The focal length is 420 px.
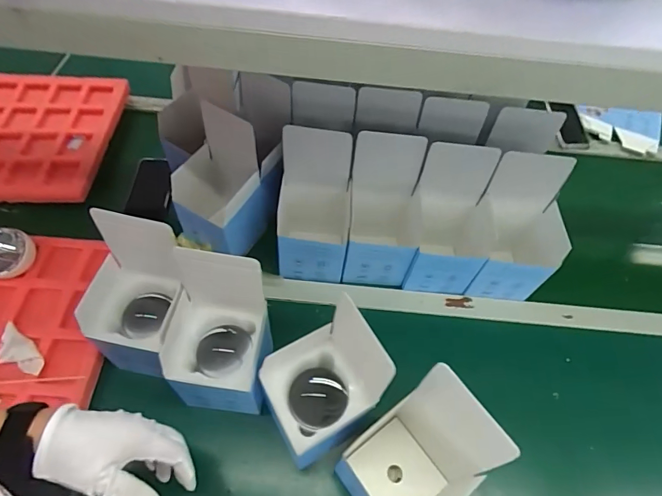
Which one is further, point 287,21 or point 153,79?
point 153,79

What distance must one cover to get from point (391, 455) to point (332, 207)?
0.385 metres

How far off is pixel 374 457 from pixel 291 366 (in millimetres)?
160

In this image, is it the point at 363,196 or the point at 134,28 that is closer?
the point at 134,28

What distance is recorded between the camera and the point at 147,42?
14.47 inches

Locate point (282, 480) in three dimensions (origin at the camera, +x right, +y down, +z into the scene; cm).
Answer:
(-6.4, 30.4, 54.5)

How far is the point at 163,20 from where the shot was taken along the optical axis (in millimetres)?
356

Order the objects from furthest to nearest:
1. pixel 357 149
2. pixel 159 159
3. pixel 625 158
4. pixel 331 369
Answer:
pixel 625 158
pixel 159 159
pixel 357 149
pixel 331 369

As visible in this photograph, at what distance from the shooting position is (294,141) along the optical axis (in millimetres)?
602

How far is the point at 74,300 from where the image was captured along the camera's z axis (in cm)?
64.5

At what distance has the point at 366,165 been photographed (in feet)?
2.078

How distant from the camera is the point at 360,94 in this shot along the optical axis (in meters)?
0.648

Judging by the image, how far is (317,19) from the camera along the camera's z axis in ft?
1.125

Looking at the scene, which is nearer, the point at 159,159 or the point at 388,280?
the point at 388,280

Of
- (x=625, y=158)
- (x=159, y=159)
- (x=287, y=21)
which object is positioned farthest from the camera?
(x=625, y=158)

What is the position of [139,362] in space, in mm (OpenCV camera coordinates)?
(-261, 157, 568)

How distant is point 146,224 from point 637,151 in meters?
1.060

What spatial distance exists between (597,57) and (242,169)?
46.5 cm

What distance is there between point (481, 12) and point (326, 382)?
17.36 inches

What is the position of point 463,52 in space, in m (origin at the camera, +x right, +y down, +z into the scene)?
(0.115, -0.170, 0.363)

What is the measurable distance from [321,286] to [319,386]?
22.3cm

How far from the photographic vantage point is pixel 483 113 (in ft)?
2.096

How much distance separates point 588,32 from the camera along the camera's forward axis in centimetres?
44.7
